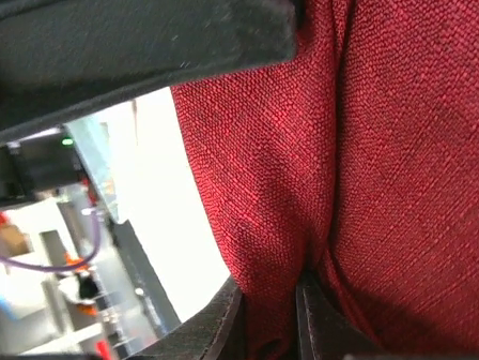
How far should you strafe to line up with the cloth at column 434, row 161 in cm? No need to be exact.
right 4
